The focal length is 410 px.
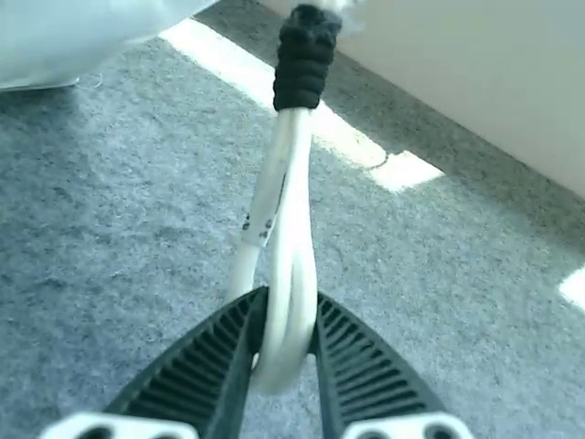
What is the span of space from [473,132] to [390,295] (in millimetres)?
252

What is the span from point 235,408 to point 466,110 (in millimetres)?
404

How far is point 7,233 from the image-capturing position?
192 mm

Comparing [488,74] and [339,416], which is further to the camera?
[488,74]

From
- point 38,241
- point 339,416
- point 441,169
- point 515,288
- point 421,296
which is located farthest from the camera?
point 441,169

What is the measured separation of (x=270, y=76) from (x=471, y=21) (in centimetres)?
18.7

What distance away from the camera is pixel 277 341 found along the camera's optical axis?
111mm

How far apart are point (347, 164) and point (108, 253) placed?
184 mm

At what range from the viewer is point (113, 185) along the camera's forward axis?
0.229 metres

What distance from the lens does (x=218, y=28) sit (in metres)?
0.379

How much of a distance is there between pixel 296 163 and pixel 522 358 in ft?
0.725

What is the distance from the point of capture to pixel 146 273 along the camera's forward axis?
0.204m

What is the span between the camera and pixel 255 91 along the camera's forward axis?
33.5 cm

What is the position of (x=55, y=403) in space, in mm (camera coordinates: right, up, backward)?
(-95, -70, -157)

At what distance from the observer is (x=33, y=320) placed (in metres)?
0.173

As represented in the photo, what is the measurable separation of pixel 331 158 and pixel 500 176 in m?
0.180

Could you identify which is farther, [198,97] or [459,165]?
[459,165]

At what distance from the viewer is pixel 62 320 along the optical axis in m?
0.177

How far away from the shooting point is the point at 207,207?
0.243 meters

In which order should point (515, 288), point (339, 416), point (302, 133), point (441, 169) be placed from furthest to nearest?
point (441, 169)
point (515, 288)
point (302, 133)
point (339, 416)

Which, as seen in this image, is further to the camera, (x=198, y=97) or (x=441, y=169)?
(x=441, y=169)

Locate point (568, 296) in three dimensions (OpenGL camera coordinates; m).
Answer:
(0.199, -0.058, -0.310)

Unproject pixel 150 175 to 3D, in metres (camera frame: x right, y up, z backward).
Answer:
(-0.090, 0.026, -0.243)
